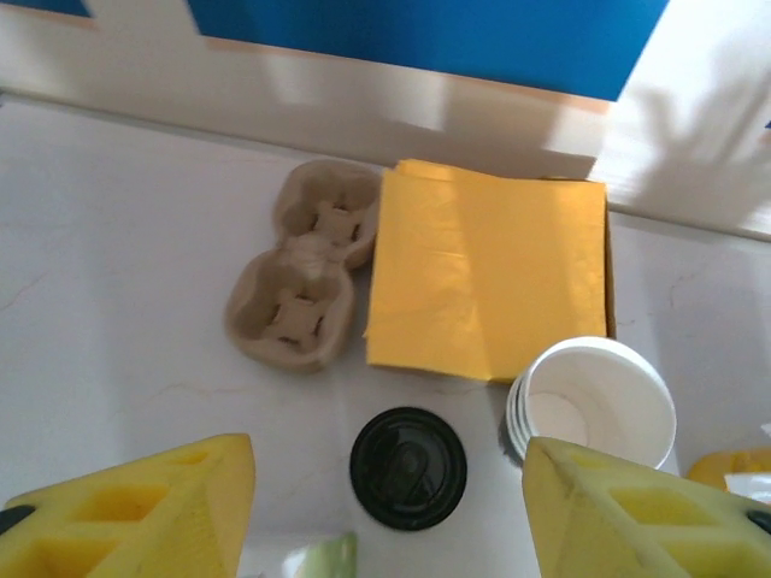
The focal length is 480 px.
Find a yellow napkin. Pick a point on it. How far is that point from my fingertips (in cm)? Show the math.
Where the fingertips would meet: pixel (390, 458), depth ≈ 9.4 cm
Yellow napkin: pixel (488, 277), depth ≈ 43.3 cm
Forward = object depth - fingertip depth = 43.3 - 9.4 = 33.9 cm
Right of the fingertips ≈ 9.5 cm
Down from the fingertips ≈ -4.4 cm
Straight-line distance = sqrt(forward^2 + right^2 + down^2) = sqrt(33.9^2 + 9.5^2 + (-4.4)^2) = 35.5 cm
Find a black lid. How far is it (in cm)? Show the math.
Location: (407, 458)
Opposite edges: (355, 442), (462, 495)
Apparent span = sqrt((462 - 355)^2 + (495 - 442)^2) = 119 px
Physical span ≈ 8.9 cm
Distance from the camera = focal length * physical span / apparent span = 480 * 8.9 / 119 = 35.9 cm
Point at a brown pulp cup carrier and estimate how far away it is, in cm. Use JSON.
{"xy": [290, 304], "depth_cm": 45.9}
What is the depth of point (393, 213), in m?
0.45
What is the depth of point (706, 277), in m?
0.49
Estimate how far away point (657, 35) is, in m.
0.36
